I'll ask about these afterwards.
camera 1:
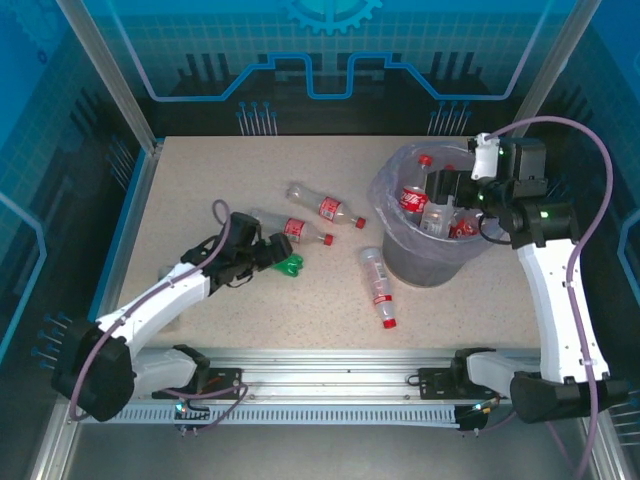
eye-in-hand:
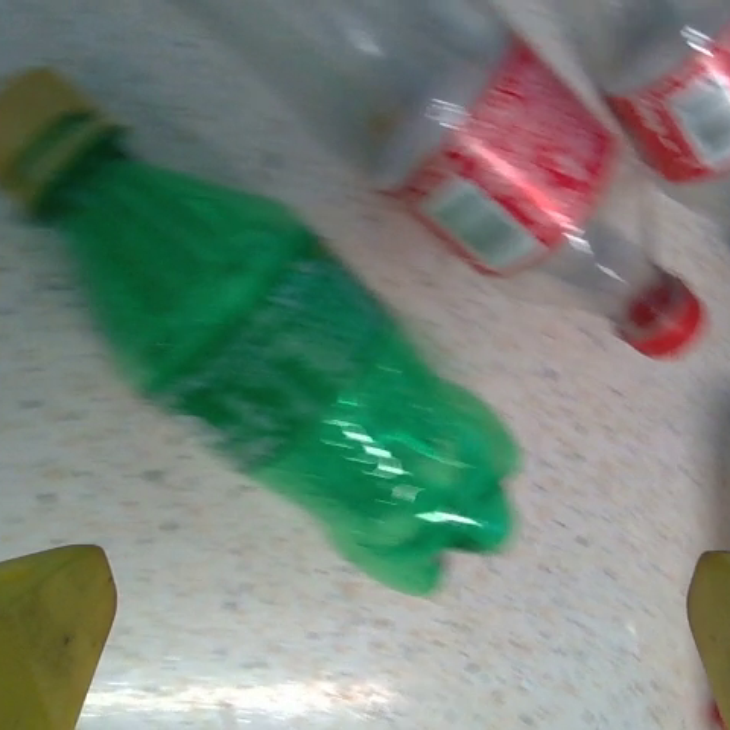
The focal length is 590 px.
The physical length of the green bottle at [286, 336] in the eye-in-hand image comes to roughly 15.7 cm.
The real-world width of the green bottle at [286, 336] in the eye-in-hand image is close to 5.3 cm.
